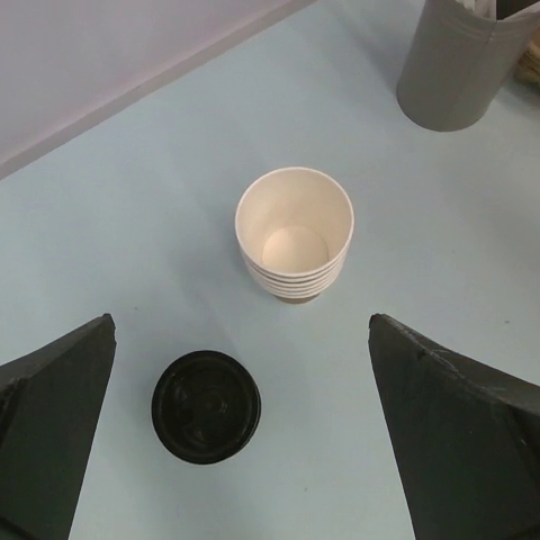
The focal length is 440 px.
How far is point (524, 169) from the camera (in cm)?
47.3
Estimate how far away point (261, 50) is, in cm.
55.7
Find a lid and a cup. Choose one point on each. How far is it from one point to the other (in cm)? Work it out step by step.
Lid: at (207, 398), depth ≈ 37.5 cm
Cup: at (294, 214), depth ≈ 39.7 cm
Difference in the image plane ≈ 17.8 cm
Depth difference = 39.7 − 37.5 = 2.2 cm
Straight-line distance = √(difference in the image plane² + depth difference²) = √(17.8² + 2.2²) = 17.9 cm
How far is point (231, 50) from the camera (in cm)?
56.3
